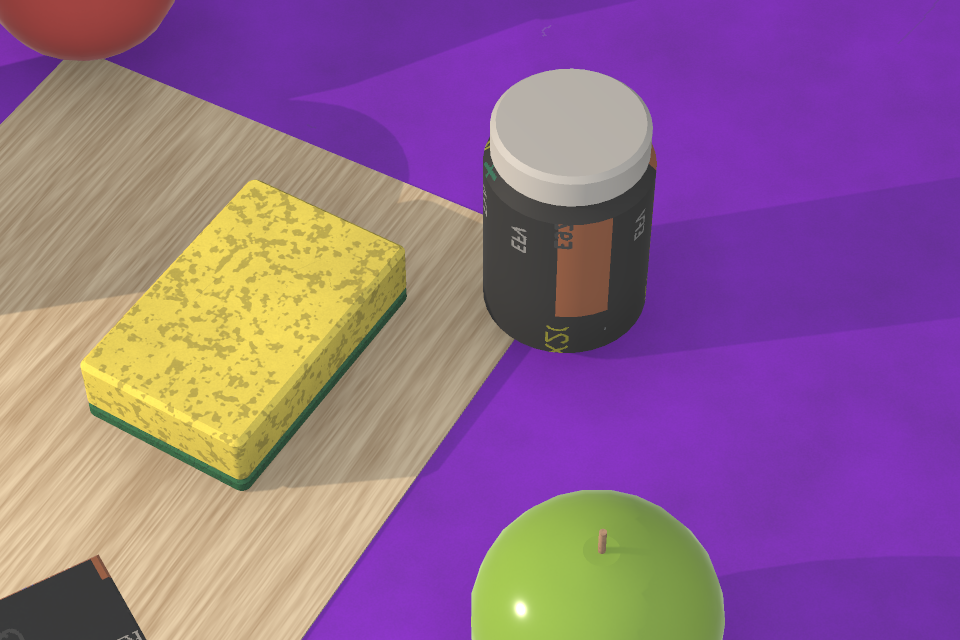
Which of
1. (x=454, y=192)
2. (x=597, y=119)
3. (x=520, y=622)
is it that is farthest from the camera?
(x=454, y=192)

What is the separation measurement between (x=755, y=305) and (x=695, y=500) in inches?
3.78

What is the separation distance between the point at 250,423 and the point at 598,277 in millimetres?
135

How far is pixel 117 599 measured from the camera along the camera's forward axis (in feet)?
1.731

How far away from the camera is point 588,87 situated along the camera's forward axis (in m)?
0.803

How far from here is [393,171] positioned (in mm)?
912

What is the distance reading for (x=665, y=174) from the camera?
0.910 metres

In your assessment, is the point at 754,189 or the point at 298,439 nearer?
the point at 298,439

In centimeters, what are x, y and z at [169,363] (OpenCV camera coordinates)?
(-11.2, 1.6, 80.9)

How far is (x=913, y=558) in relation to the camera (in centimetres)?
79.1

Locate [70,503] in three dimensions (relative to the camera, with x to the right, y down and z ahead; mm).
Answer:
(-147, 66, 805)

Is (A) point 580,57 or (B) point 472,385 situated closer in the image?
(B) point 472,385

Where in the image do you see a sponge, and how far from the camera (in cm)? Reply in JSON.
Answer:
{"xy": [245, 333], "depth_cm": 81.8}

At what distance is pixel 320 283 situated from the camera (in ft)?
2.733

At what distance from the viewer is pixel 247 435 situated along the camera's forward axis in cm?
79.0

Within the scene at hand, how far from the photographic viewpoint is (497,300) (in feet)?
2.755

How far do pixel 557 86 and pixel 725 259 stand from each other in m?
0.120

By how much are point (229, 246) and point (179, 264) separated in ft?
0.066
